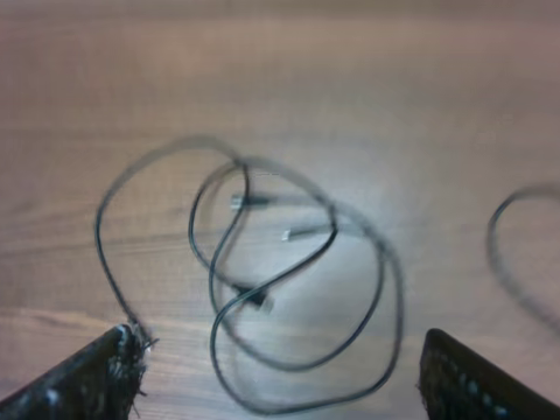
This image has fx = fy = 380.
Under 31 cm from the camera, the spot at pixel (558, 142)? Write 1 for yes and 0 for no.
0

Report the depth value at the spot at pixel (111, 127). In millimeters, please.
457 mm

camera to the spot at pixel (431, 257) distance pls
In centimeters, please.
39.3 cm

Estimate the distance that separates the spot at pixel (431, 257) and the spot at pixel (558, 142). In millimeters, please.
192 mm

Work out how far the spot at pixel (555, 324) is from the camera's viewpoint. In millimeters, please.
369 mm

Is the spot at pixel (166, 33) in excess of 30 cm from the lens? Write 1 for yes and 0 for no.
1

